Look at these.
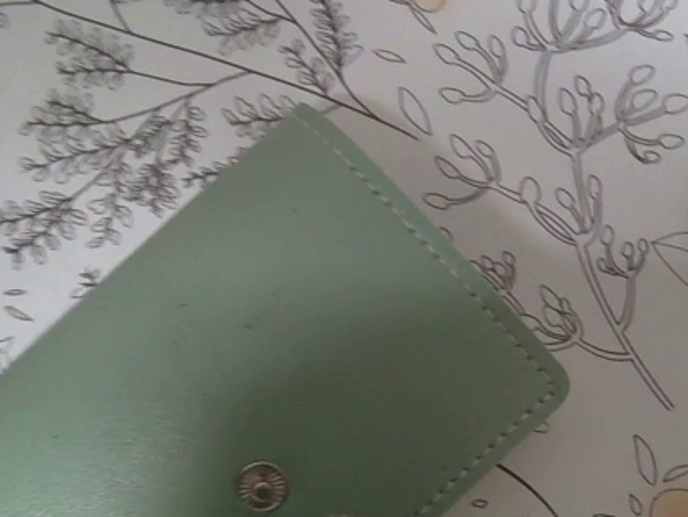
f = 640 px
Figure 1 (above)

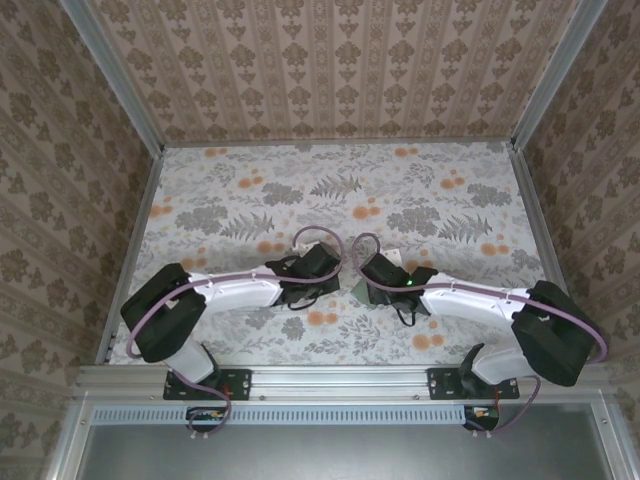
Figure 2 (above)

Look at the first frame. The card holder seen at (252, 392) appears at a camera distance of 10.8 centimeters.
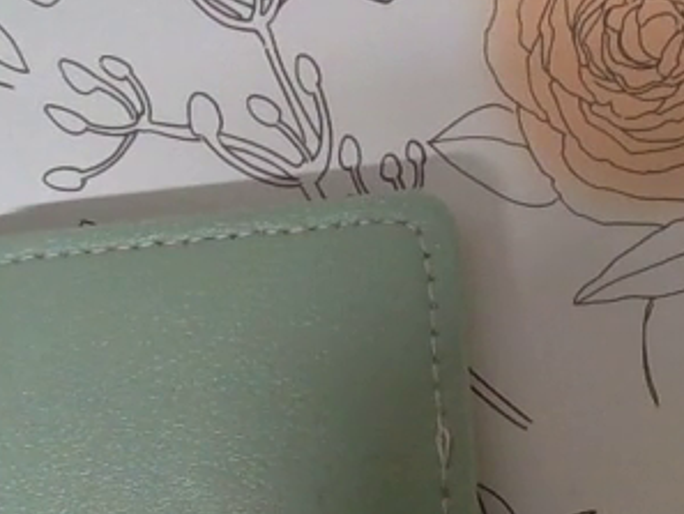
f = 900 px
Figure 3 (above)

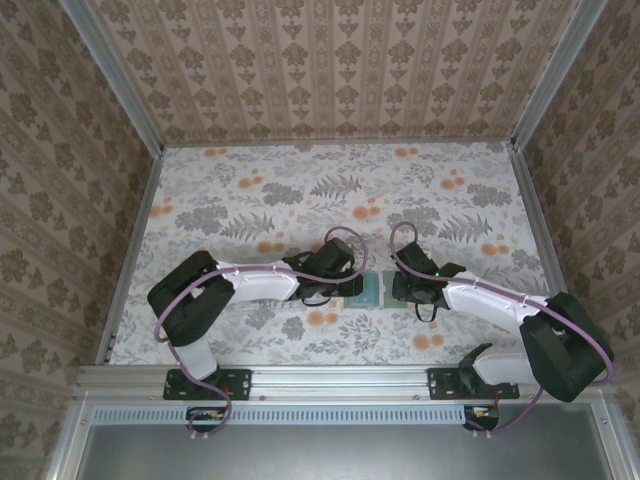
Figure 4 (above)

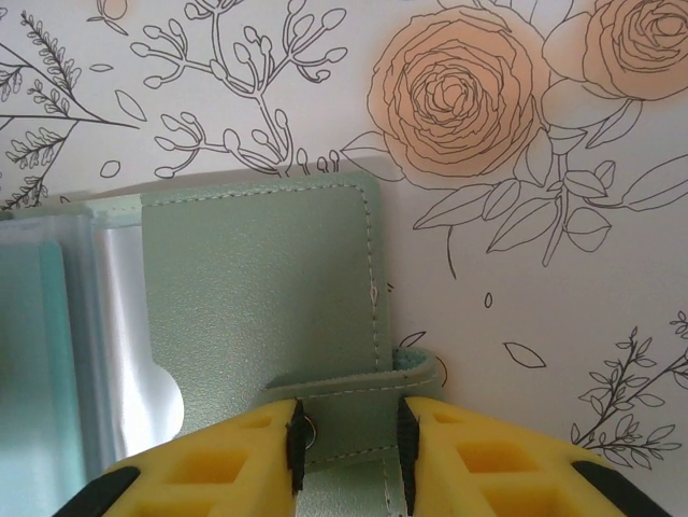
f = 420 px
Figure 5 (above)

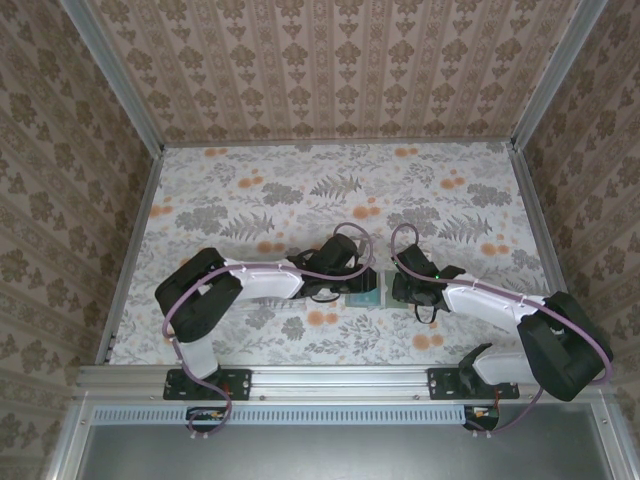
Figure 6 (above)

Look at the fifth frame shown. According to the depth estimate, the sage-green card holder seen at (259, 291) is 10.0 centimeters from the camera.
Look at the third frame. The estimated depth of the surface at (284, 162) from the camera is 11.1 centimeters.
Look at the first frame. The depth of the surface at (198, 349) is 11.0 centimeters.
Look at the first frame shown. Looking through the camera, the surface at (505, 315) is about 11.2 centimeters away.
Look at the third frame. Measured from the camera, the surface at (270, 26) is 11.2 centimeters away.
